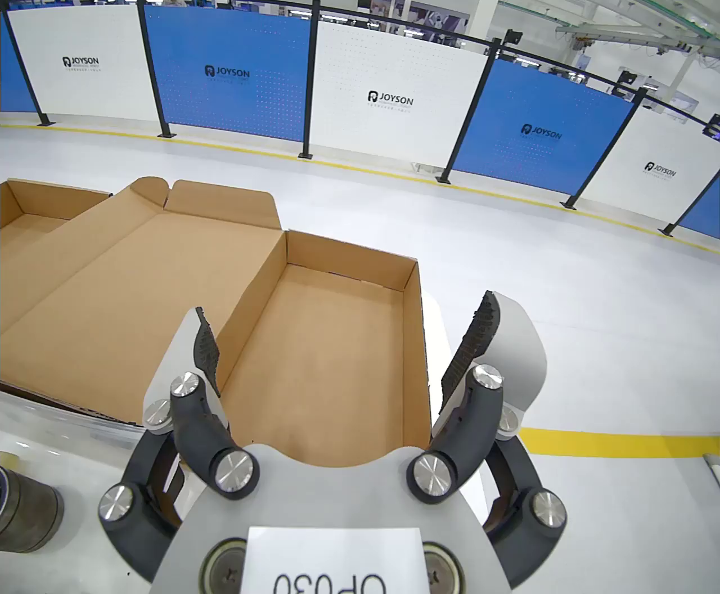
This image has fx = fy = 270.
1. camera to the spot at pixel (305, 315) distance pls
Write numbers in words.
thirty-eight centimetres
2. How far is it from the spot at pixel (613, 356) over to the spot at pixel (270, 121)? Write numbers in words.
two hundred fifty-four centimetres
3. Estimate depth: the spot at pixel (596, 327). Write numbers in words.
one hundred thirty-four centimetres
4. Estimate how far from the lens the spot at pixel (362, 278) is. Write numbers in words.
forty-five centimetres
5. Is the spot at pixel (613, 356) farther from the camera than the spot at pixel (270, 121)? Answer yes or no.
no
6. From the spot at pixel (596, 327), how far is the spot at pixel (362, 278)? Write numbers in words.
one hundred fifty-seven centimetres
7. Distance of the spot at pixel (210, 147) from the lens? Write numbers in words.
two hundred three centimetres
